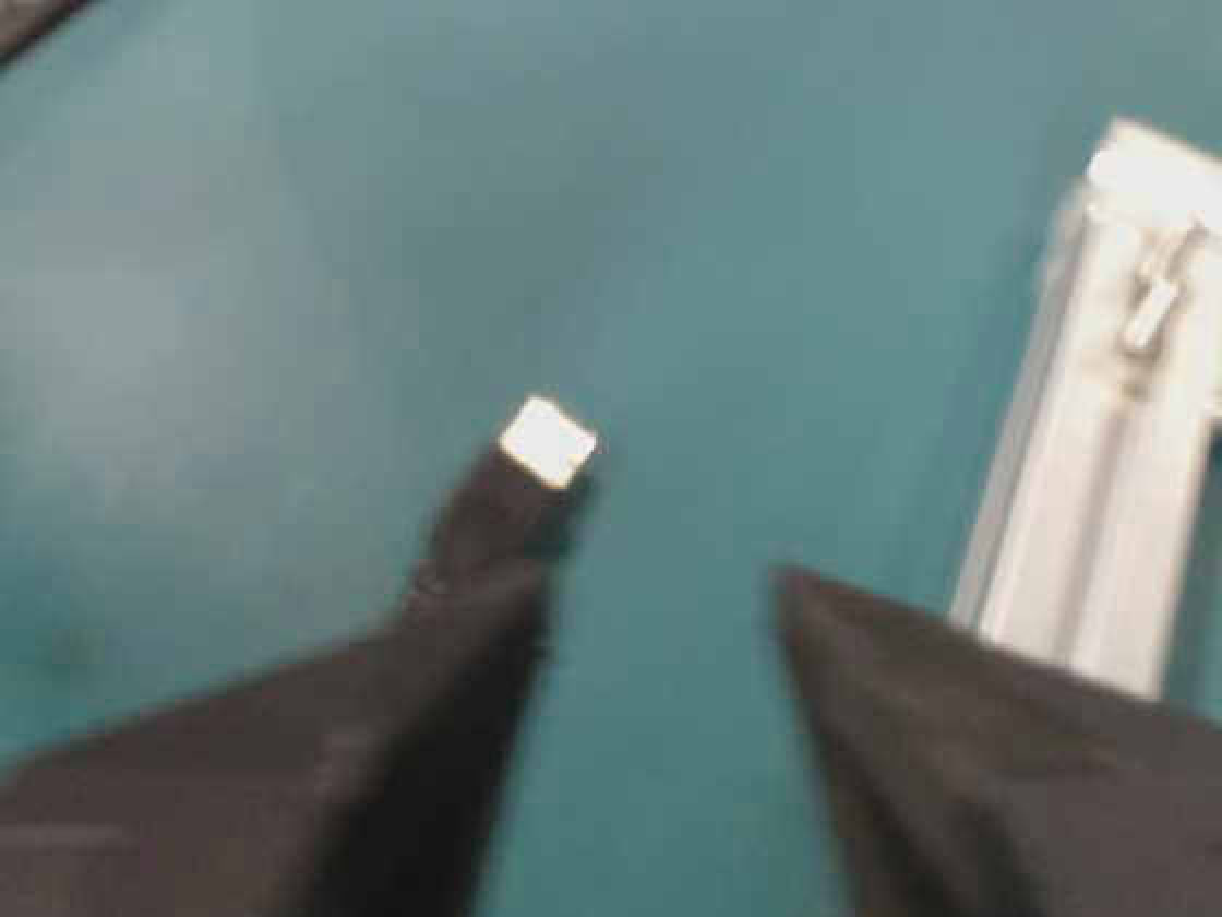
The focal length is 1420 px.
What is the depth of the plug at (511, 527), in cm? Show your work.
Real span ≈ 1.6 cm
Edges: (459, 489), (542, 549)
Span in pixels = √((542 − 459)² + (549 − 489)²) = 102 px
Distance from the camera = focal length × real span ÷ span in pixels = 1420 × 1.6 ÷ 102 = 22.3 cm
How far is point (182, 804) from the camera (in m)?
0.090
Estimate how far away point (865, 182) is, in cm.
28.5
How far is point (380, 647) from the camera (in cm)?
12.1
